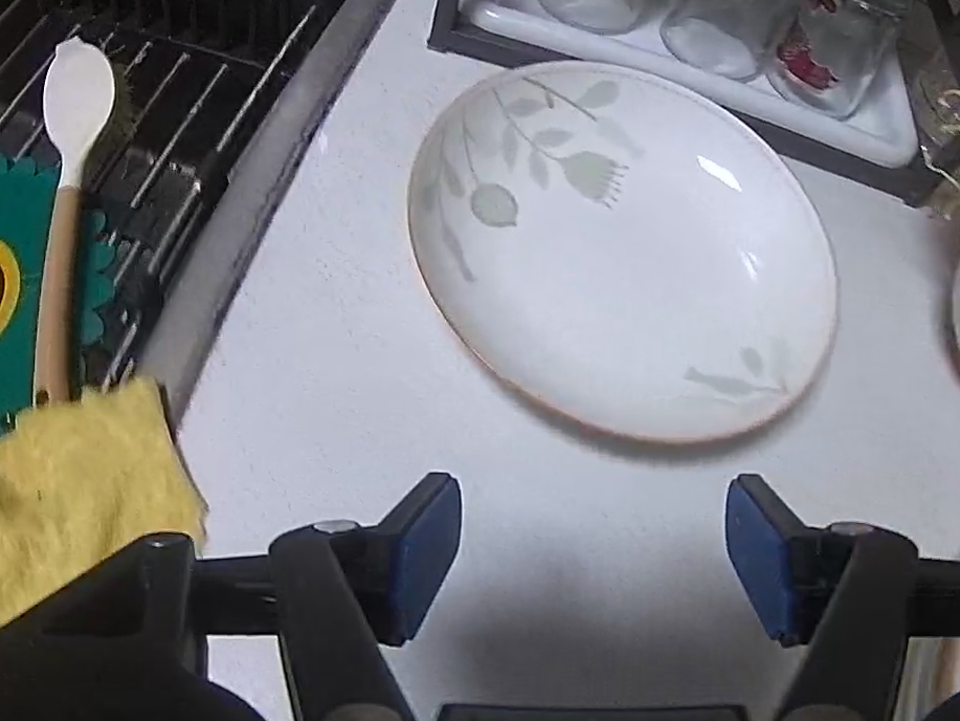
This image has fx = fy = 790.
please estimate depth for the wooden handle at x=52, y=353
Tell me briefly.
It's 0.298 m away.
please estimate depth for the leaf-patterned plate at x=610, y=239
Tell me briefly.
It's 0.346 m away.
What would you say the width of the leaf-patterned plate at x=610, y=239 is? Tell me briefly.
Around 0.185 m, I'd say.
